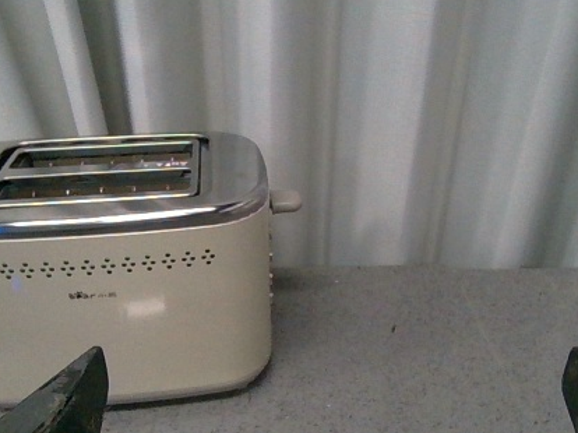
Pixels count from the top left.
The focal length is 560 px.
Input: Find the distance between the toaster at (x=95, y=287) and the camera.
Output: about 373 mm
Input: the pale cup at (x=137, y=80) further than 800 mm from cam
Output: no pale cup visible
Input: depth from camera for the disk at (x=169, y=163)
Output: no disk visible
Input: Distance of the surface at (x=257, y=291) from the lens?
Output: about 414 mm
